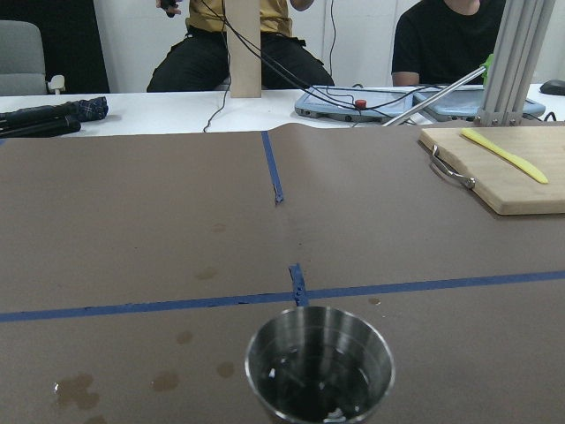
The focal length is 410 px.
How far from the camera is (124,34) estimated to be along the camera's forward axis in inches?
87.92

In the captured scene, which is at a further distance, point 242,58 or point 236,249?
point 242,58

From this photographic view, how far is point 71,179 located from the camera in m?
0.513

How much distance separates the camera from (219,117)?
1.069m

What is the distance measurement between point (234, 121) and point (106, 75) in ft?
5.019

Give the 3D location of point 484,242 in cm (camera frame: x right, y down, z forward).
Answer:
(19.5, 2.7, 39.7)

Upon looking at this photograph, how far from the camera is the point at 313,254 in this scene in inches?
14.88

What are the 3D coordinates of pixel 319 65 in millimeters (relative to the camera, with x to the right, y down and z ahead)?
(128, -526, 1456)

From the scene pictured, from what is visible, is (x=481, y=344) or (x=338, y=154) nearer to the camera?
(x=481, y=344)

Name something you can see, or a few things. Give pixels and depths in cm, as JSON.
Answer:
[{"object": "small metal cup", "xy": [318, 372], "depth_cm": 16.2}]

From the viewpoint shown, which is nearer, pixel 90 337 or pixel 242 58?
pixel 90 337

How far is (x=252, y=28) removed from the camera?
1155 mm

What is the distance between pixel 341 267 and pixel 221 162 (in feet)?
0.870

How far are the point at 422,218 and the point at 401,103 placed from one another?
0.721 m

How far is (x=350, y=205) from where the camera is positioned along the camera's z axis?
0.459m

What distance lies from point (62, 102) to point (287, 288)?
112.3cm

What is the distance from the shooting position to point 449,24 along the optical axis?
146.3cm

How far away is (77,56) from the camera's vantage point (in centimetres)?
213.6
